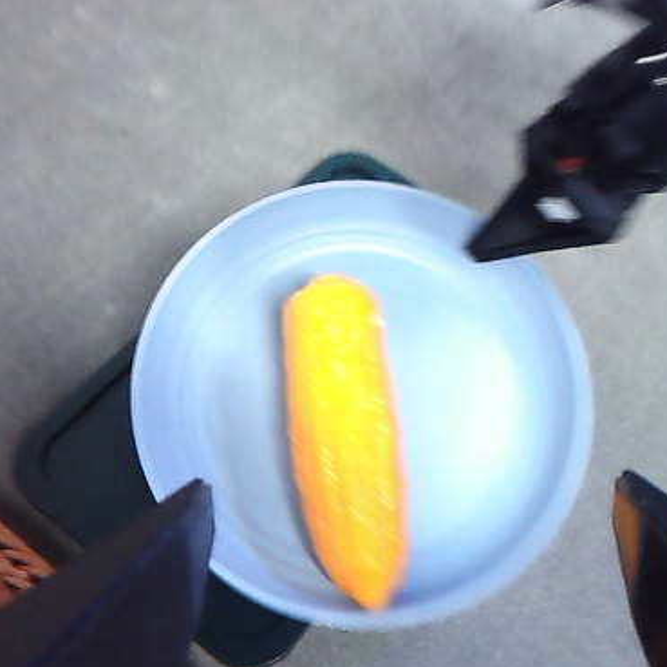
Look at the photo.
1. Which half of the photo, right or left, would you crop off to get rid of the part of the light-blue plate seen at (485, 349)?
right
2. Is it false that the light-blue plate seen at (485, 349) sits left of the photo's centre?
yes
